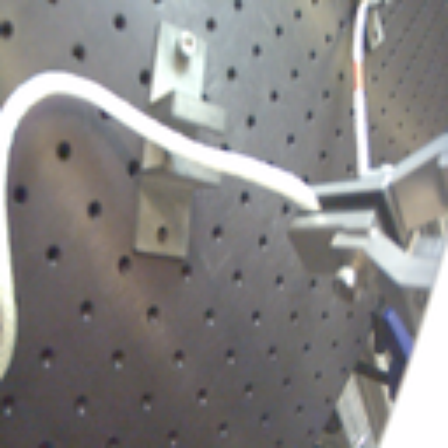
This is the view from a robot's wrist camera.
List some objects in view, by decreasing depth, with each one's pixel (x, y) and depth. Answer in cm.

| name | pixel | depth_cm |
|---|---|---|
| metal bracket | [376, 29] | 30.3 |
| blue plastic part | [397, 337] | 30.1 |
| metal bracket | [169, 183] | 17.0 |

